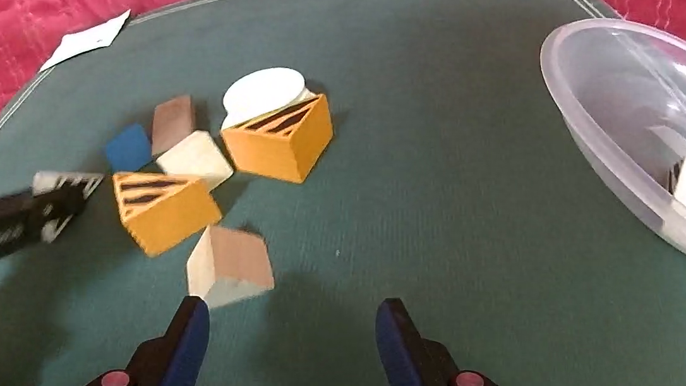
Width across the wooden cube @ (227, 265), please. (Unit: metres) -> Around 0.037 meters across.
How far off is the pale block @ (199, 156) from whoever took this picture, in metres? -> It's 0.206 meters away.
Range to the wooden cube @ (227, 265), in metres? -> The depth is 0.157 meters.
